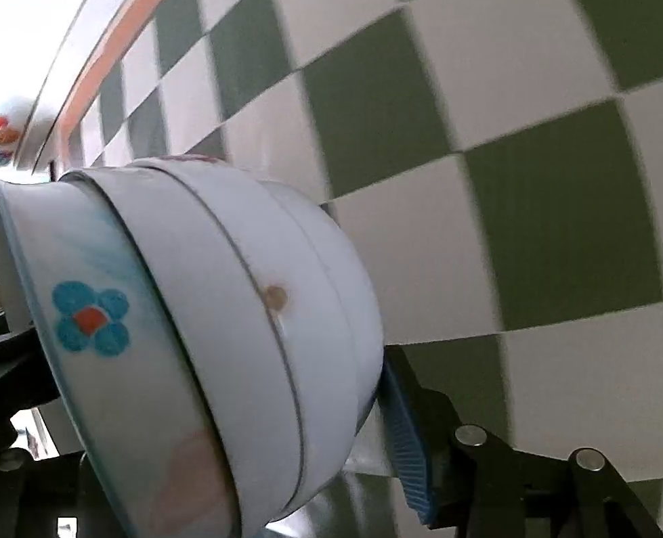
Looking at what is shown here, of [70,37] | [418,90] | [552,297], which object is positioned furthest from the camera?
[70,37]

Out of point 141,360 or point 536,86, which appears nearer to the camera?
point 141,360

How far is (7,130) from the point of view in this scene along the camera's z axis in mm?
550

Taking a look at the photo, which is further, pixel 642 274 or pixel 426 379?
pixel 426 379

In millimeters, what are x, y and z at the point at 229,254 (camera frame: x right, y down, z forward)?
(-19, -3, 78)

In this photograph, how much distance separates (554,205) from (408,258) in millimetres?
73

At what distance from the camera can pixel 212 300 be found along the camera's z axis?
7.1cm

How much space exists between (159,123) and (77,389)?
1.063 feet

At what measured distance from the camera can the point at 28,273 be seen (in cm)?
5.5

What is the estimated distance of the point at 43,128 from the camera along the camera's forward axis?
575mm

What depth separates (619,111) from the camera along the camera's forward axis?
12.2cm

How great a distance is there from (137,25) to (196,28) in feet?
0.422

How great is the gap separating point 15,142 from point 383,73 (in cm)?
76.6

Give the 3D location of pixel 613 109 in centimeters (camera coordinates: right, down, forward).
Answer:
(10.9, -5.8, 12.3)

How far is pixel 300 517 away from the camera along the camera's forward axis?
0.272m

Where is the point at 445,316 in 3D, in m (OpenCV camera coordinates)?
(0.052, 0.022, 0.185)

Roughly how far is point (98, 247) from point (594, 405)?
181 millimetres

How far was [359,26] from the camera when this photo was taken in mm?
187

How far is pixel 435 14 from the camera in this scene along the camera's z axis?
16.1 centimetres

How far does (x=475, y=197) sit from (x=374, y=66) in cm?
8.1

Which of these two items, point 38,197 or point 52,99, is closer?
point 38,197

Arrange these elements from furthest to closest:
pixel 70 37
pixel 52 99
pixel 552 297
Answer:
pixel 52 99 → pixel 70 37 → pixel 552 297

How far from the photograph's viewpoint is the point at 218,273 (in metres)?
0.075
